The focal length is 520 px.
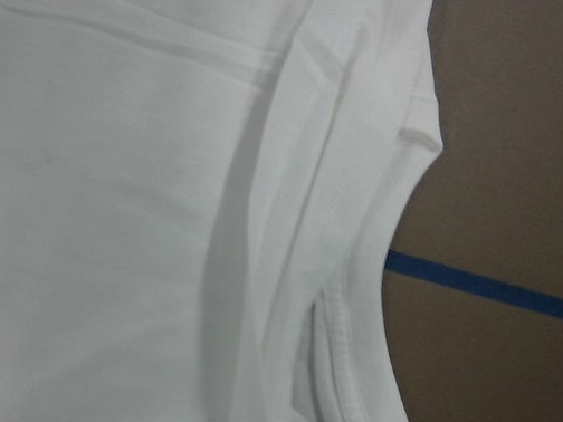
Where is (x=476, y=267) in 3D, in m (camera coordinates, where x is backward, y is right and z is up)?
(-0.248, 0.095, -0.027)

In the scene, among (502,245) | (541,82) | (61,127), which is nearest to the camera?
(61,127)

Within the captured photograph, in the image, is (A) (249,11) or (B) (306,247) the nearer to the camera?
(B) (306,247)

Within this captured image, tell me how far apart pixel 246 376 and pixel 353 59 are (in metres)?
0.16

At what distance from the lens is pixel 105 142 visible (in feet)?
0.77

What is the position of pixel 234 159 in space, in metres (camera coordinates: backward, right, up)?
(-0.241, -0.022, 0.024)

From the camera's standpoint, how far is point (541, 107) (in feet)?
0.90

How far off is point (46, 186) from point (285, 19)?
0.461 ft

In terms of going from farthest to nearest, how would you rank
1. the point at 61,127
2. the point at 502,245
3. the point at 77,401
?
1. the point at 502,245
2. the point at 61,127
3. the point at 77,401

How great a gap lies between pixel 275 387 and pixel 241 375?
15 millimetres

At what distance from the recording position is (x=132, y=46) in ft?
0.81

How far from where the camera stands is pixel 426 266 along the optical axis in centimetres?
24.5

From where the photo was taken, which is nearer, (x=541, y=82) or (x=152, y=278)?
(x=152, y=278)

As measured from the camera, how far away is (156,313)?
217 mm

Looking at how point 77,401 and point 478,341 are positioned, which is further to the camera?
point 478,341

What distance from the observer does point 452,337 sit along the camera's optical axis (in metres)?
0.24

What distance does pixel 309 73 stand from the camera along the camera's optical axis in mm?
255

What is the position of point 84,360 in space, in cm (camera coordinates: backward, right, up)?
(-20.9, -7.8, -5.9)

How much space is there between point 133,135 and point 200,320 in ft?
0.29

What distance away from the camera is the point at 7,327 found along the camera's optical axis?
8.26 inches

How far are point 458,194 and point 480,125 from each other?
0.04m

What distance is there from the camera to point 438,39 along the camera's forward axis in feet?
0.91

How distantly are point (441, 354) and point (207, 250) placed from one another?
11.7 cm
